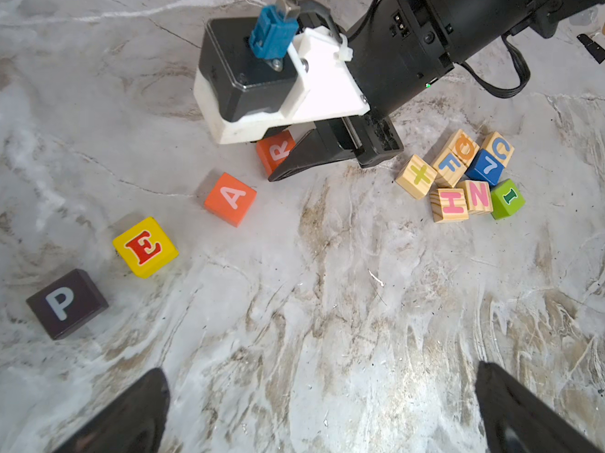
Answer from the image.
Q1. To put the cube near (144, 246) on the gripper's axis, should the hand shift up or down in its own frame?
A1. Down.

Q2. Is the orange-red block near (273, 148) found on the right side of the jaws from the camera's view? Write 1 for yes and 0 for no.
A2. 0

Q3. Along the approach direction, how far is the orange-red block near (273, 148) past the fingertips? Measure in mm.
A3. 190 millimeters.

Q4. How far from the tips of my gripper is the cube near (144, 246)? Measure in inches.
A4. 6.6 inches.

